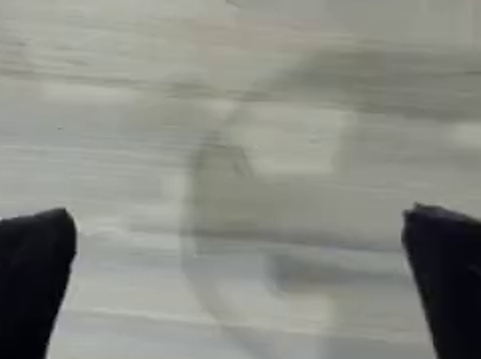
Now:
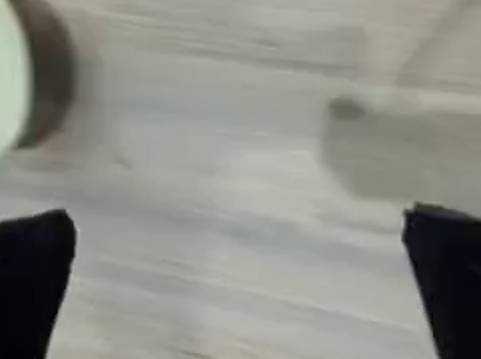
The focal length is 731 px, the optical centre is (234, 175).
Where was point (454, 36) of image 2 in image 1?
[242, 51]
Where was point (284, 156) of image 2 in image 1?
[94, 169]
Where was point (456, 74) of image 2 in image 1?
[247, 85]
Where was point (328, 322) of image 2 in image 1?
[145, 330]
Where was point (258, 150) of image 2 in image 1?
[68, 165]
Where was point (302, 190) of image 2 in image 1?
[113, 201]
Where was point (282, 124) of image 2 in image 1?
[90, 138]
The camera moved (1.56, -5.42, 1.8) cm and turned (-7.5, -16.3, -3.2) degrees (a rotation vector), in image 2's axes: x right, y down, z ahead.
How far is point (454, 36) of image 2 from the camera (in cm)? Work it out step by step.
Same point in image 1: (242, 51)
Lens distortion: small
Corrected for the turn = (242, 51) rotated by (7.5, 16.3, 3.2) degrees = (471, -53)
Disparity in y = -53 - 36 = -89 px
Pixels from centre = -53 - 175 = -228 px
Depth = (focal length * move down - pixels from centre * move ahead) / disparity = (731 * (-5.42) - (-228) * 1.8) / (-89) = (-3962.02 - (-410.4)) / (-89) = -3551.62 / (-89) = 39.9 cm
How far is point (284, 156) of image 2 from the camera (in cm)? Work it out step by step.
Same point in image 1: (94, 169)
Lens distortion: small
Corrected for the turn = (94, 169) rotated by (7.5, 16.3, 3.2) degrees = (307, 71)
Disparity in y = 71 - 156 = -85 px
Pixels from centre = 71 - 175 = -104 px
Depth = (focal length * move down - pixels from centre * move ahead) / disparity = (731 * (-5.42) - (-104) * 1.8) / (-85) = (-3962.02 - (-187.2)) / (-85) = -3774.82 / (-85) = 44.4 cm
